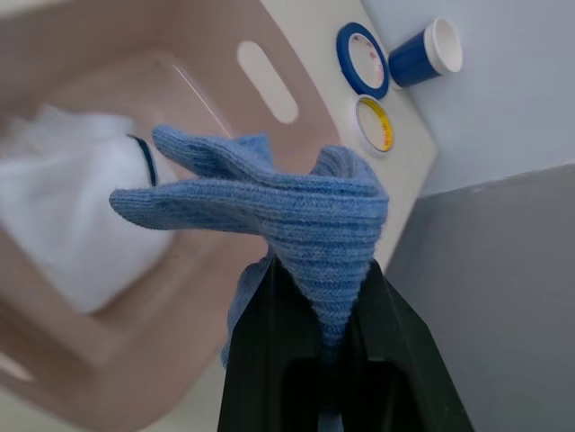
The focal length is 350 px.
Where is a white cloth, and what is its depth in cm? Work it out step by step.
Pixel: (102, 263)
Edge pixels: (43, 111), (112, 298)
Span in the image = √((112 − 43)² + (298 − 111)²) = 199 px
Actual span ≈ 12.1 cm
Depth = focal length × actual span ÷ span in the image = 350 × 12.1 ÷ 199 = 21.3 cm
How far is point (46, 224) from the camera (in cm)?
17.9
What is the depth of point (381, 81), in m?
0.56
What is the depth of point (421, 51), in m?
0.54
